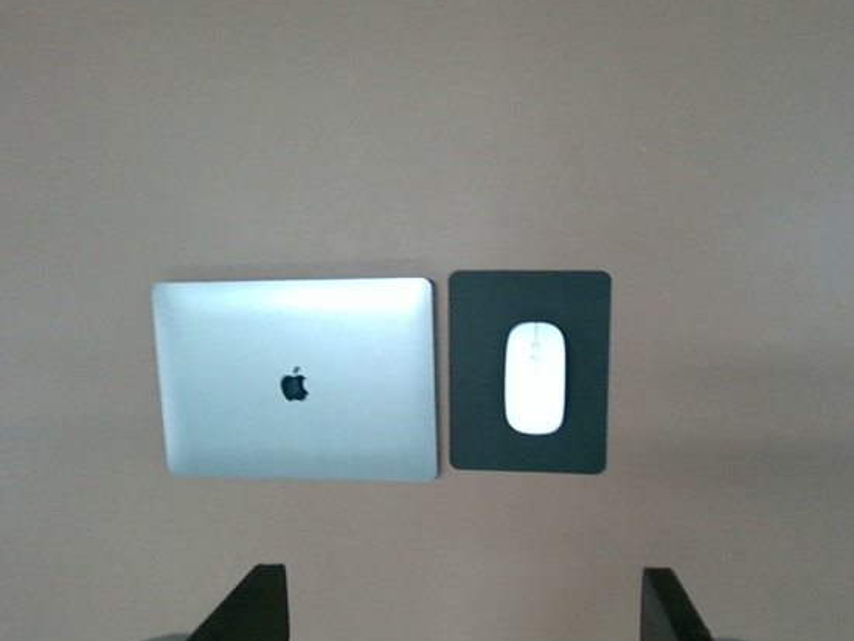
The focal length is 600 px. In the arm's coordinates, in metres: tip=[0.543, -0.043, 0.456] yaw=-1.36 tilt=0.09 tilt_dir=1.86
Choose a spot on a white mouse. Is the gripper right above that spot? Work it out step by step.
White mouse: pixel (536, 345)
Going straight down, the gripper lands at: (533, 390)
Error right in the picture ≈ 0.003 m
Error up in the picture ≈ 0.045 m
Picture right, in the arm's axes = (cos(yaw), sin(yaw)) = (cos(-1.36), sin(-1.36)) = (0.209, -0.978)
Picture up, in the arm's axes = (-sin(yaw), cos(yaw)) = (0.978, 0.209)
Move = error right × picture right + error up × picture up = 0.003 × (0.209, -0.978) + 0.045 × (0.978, 0.209) = (0.045, 0.006) m
Target = tip + move = (0.543, -0.043) + (0.045, 0.006) = (0.588, -0.037) m
Distance to move = √(0.045² + 0.006²) = 0.045 m
Lined up (within 0.02 m)? 0.045 ≥ 0.02, so no
